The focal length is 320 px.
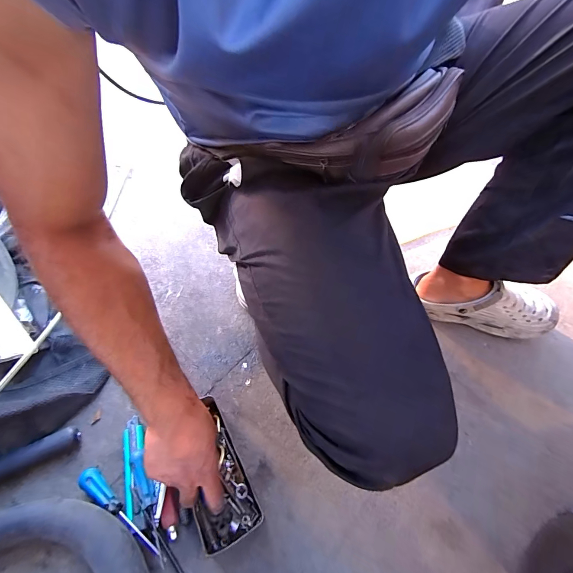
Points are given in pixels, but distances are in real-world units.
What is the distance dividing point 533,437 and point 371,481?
463mm

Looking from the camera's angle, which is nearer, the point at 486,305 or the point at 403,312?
the point at 403,312

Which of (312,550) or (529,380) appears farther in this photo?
(529,380)

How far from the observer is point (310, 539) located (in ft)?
1.50

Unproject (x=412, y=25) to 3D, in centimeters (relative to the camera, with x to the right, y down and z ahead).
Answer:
(7.5, -15.5, 19.2)

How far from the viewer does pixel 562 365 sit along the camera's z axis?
64.8 cm

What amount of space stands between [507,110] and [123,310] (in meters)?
0.53

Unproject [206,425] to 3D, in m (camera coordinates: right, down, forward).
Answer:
(-0.101, 0.174, 0.406)

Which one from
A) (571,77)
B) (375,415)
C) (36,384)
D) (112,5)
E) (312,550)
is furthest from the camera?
(36,384)

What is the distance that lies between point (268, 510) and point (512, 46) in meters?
0.69

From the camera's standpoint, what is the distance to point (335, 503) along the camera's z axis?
47.9cm

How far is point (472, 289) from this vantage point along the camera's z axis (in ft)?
1.98

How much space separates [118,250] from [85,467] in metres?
0.36

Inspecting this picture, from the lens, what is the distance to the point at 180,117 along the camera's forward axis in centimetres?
39.7

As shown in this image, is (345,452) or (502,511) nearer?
(345,452)

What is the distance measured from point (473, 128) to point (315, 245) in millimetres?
315

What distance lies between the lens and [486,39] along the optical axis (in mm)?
405

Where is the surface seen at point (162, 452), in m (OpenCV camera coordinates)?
(-0.148, 0.199, 0.387)

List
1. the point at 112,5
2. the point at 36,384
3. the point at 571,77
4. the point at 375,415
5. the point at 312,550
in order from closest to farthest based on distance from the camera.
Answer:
the point at 112,5 < the point at 375,415 < the point at 571,77 < the point at 312,550 < the point at 36,384

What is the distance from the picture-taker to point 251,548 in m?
0.44

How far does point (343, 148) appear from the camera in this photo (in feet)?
1.15

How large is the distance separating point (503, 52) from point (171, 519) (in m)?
0.74

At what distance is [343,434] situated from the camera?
271 mm
